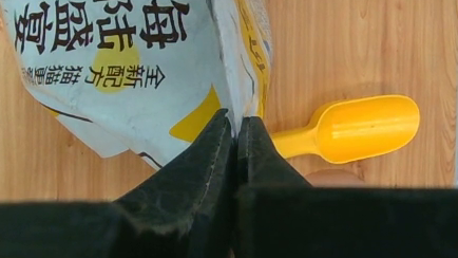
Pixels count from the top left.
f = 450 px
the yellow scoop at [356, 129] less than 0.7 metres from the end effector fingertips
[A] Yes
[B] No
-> [A] Yes
